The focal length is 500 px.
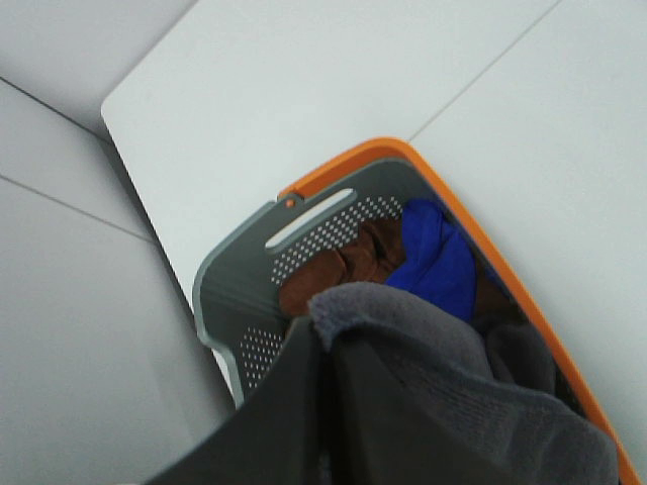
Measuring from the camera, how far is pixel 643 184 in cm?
51.8

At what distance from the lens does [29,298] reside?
537mm

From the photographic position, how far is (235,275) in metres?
0.533

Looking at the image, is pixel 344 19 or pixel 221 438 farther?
pixel 344 19

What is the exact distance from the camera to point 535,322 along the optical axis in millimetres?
358

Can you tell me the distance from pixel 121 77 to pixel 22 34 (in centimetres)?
19.3

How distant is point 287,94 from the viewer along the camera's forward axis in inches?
31.84

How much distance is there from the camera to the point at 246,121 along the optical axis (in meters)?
0.833

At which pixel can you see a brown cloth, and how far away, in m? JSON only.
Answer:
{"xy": [335, 268], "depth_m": 0.568}

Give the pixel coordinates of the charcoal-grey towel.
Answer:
[425,344]

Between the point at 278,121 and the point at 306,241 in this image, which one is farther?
the point at 278,121

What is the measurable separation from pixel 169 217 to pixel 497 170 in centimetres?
52.9

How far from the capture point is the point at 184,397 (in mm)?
614

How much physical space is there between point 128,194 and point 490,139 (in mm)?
665

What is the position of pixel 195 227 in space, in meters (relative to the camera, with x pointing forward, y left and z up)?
(0.803, 0.202, -0.012)

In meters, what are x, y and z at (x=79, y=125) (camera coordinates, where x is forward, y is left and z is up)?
(1.047, 0.504, 0.197)

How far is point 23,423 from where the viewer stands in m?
0.426

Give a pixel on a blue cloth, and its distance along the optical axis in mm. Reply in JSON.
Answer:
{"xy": [435, 258], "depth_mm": 511}

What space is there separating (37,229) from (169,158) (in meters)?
0.299

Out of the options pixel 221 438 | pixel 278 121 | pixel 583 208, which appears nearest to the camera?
pixel 221 438
